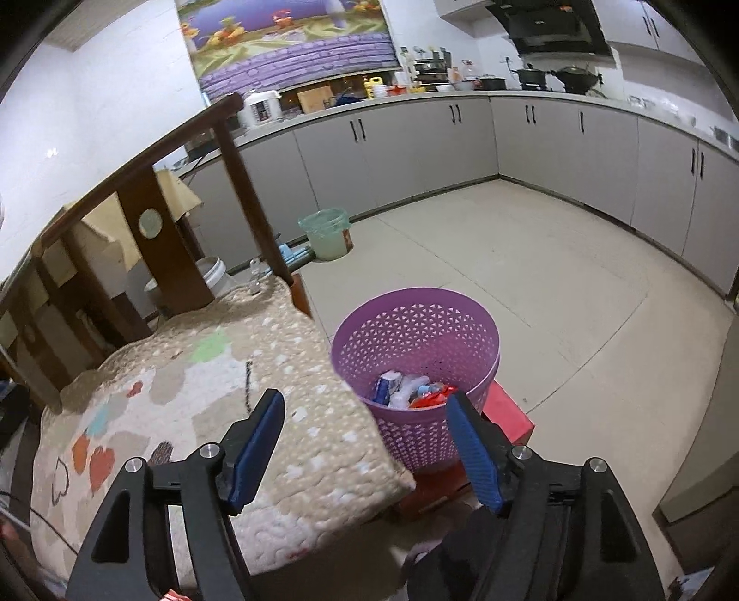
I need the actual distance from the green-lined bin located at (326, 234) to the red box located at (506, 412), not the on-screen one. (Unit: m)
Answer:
1.16 metres
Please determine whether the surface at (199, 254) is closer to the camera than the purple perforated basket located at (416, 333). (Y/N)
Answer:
N
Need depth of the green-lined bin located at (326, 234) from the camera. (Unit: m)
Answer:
1.35 metres
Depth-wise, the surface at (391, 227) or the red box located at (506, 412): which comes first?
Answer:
the red box located at (506, 412)
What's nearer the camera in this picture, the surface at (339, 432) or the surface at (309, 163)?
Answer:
the surface at (339, 432)
